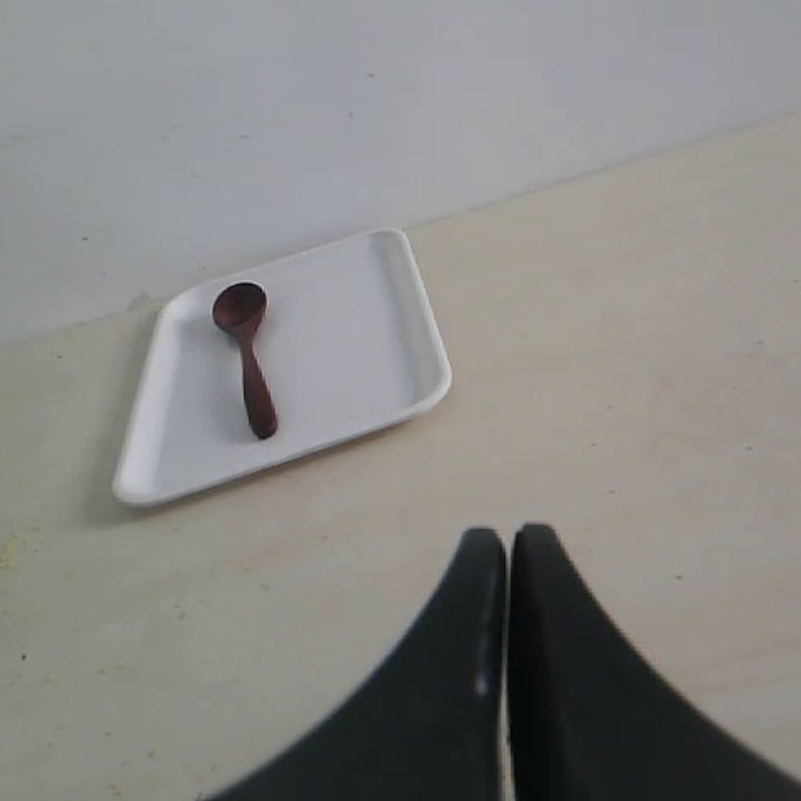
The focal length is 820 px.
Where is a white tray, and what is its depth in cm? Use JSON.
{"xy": [351, 351], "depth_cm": 53.6}
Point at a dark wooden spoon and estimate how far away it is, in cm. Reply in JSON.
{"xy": [239, 307], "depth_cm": 59.6}
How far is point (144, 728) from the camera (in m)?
0.336
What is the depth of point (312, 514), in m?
0.417
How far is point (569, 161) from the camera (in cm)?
66.8
